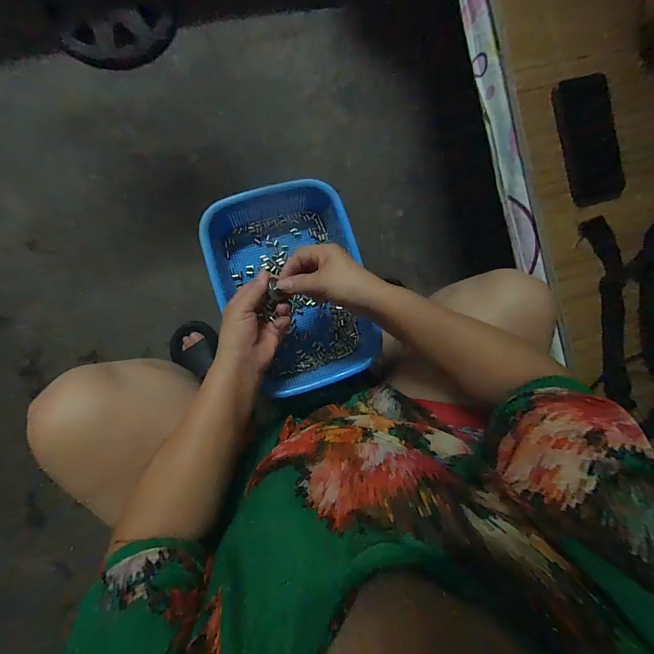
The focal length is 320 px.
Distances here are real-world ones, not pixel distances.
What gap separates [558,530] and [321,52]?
1023 millimetres

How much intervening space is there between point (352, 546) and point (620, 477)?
7.64 inches

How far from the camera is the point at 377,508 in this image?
274 millimetres

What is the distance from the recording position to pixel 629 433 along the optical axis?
28.5 cm

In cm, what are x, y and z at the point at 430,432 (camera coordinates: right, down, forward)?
(13.6, 14.0, 42.4)

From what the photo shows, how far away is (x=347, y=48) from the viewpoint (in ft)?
2.58

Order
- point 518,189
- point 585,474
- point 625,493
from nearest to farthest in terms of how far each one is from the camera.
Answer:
1. point 625,493
2. point 585,474
3. point 518,189

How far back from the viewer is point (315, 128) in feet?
2.78

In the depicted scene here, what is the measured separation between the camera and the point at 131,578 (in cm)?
26.2

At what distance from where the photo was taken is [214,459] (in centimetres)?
34.5

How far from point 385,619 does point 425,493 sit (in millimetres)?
91

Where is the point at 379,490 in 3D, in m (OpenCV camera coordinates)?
(0.048, 0.149, 0.292)

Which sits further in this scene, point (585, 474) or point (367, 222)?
point (367, 222)

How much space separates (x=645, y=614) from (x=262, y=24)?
113.1cm

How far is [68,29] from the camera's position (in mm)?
680

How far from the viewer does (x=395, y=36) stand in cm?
73.6

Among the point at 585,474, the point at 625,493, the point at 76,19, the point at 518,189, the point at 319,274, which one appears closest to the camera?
the point at 625,493

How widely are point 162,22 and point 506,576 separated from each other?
44.27 inches

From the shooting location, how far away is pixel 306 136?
33.73 inches

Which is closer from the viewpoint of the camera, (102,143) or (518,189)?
(518,189)

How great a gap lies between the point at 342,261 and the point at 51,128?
2.532 feet

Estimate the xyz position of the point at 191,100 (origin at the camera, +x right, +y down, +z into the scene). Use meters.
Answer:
(-0.338, -0.567, 0.803)

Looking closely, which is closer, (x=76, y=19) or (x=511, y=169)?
(x=511, y=169)
